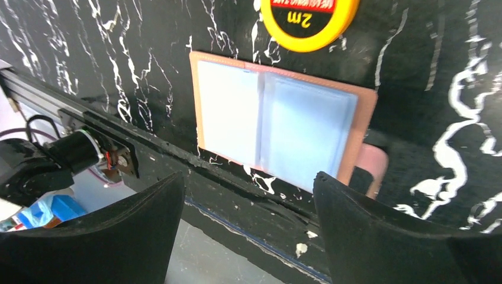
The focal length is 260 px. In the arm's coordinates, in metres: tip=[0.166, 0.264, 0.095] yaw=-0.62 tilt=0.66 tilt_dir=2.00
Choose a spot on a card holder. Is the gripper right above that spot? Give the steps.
Card holder: pixel (279, 127)
Going straight down, the gripper lands at: (300, 126)
Offset right in the picture ~ -0.019 m
Offset up in the picture ~ -0.006 m
Picture right, in the arm's axes = (cos(yaw), sin(yaw)) = (cos(-0.62), sin(-0.62)) = (0.814, -0.581)
Picture up, in the arm's axes = (-sin(yaw), cos(yaw)) = (0.581, 0.814)
Move = offset right * picture right + offset up * picture up = -0.019 * (0.814, -0.581) + (-0.006) * (0.581, 0.814) = (-0.019, 0.006) m
Goal = tip + move = (0.166, 0.264) + (-0.019, 0.006) = (0.147, 0.270) m
Length of the move = sqrt((-0.019)**2 + 0.006**2) = 0.01992 m
Lined up (within 0.02 m)? 0.01992 < 0.02, so yes
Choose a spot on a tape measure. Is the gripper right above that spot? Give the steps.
Tape measure: pixel (308, 20)
Going straight down, the gripper lands at: (300, 126)
Offset right in the picture ~ 0.003 m
Offset up in the picture ~ 0.078 m
Picture right, in the arm's axes = (cos(yaw), sin(yaw)) = (cos(-0.62), sin(-0.62)) = (0.814, -0.581)
Picture up, in the arm's axes = (-sin(yaw), cos(yaw)) = (0.581, 0.814)
Move = offset right * picture right + offset up * picture up = 0.003 * (0.814, -0.581) + 0.078 * (0.581, 0.814) = (0.048, 0.062) m
Goal = tip + move = (0.166, 0.264) + (0.048, 0.062) = (0.214, 0.326) m
Length of the move = sqrt(0.048**2 + 0.062**2) = 0.078 m
Lined up (within 0.02 m)? 0.078 >= 0.02, so no
